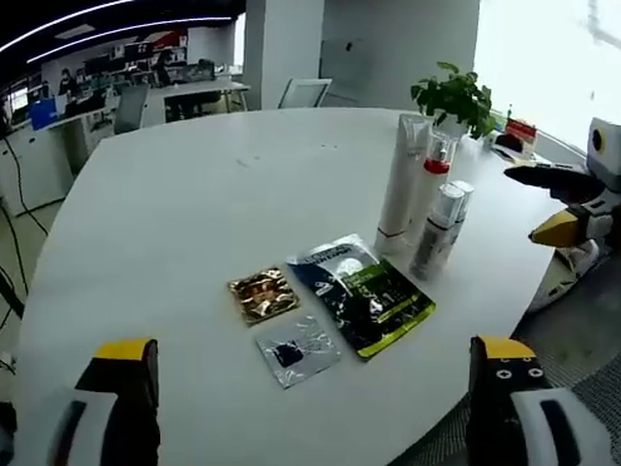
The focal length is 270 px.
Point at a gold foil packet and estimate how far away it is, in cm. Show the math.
Position in the image: (264, 295)
Edges: (239, 304), (288, 284)
Span in pixels = √((288 - 239)² + (304 - 284)²) = 53 px
Actual span ≈ 6.0 cm
Depth = focal length · actual span / span in pixels = 270 · 6.0 / 53 = 30.6 cm
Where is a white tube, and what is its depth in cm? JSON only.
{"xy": [415, 128], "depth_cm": 26.4}
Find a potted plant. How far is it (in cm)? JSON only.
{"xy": [460, 107], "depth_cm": 85.2}
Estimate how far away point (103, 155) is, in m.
0.63
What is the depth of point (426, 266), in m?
0.30
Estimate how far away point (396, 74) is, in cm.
264.0
